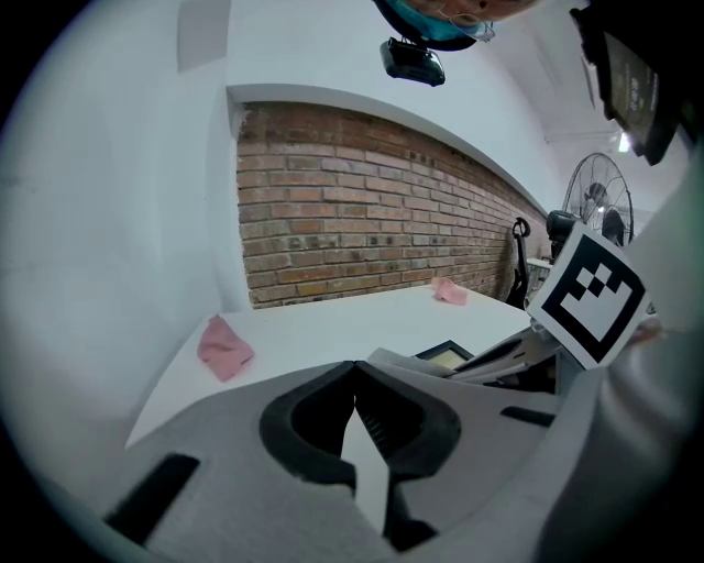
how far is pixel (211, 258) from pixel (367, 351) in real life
40.2 centimeters.
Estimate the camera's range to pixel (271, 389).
6.8 centimeters.
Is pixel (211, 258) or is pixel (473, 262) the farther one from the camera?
Pixel (473, 262).
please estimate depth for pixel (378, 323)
33.2 centimeters.
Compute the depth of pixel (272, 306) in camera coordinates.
59.3 centimeters.
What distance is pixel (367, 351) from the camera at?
25.3 centimeters.
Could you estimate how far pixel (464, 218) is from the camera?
88.2 centimeters.
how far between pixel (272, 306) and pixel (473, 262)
124.9 centimeters.
